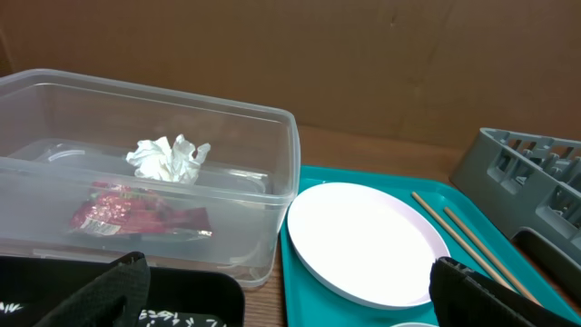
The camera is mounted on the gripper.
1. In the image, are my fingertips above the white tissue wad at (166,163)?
No.
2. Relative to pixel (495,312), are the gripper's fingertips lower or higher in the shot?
In the shot, the gripper's fingertips appear higher than pixel (495,312).
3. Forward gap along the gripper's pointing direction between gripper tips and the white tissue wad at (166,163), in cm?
22.4 centimeters from the fingertips.
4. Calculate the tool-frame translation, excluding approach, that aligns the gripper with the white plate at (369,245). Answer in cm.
Move 9.0 centimeters right and 16.0 centimeters down.
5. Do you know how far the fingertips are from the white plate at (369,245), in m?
I estimate 0.266 meters.
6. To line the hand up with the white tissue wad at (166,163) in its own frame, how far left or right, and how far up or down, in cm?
You'd move 13.9 centimeters left and 7.2 centimeters down.
